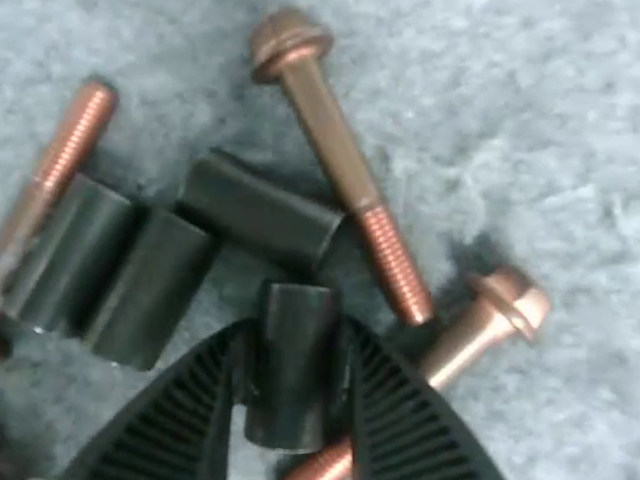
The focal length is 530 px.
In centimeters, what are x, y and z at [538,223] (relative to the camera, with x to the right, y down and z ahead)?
(4.9, -0.4, 12.1)

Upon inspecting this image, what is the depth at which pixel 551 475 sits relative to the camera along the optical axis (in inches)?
4.62

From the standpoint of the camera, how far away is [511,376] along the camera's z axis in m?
0.119

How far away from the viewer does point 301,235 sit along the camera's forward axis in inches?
4.34

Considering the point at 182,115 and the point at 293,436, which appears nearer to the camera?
the point at 293,436

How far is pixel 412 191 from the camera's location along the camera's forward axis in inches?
4.86

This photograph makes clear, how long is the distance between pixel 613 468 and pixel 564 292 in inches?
1.54

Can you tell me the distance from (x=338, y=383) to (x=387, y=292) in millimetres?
23

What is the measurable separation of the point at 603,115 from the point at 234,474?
0.117m

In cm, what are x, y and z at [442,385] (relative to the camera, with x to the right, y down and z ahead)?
(2.6, 3.1, 11.5)

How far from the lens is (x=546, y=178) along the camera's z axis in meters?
0.122

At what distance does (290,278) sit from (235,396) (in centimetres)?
3.1

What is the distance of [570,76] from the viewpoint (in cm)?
12.3

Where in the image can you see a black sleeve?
(290, 397)

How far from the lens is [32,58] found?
13.2 centimetres

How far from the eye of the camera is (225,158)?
0.116m
